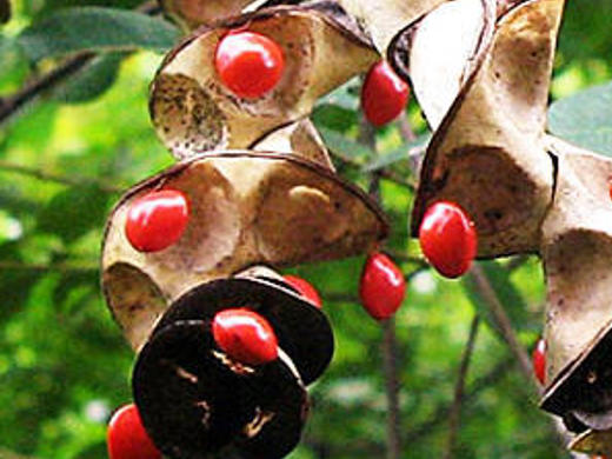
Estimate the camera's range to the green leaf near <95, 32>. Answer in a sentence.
Measured from the camera, the green leaf near <95, 32> is 33.7 cm away.

